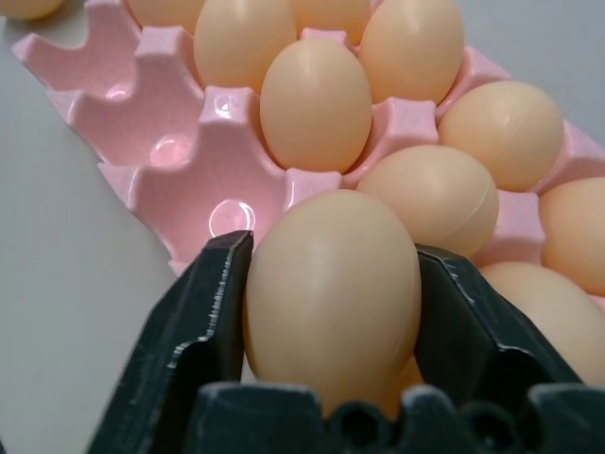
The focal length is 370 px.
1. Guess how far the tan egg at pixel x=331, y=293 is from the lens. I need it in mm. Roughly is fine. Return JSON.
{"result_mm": 70}
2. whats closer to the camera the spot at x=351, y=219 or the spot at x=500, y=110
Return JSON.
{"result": "spot at x=351, y=219"}
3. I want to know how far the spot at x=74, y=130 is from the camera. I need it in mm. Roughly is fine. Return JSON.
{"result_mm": 139}
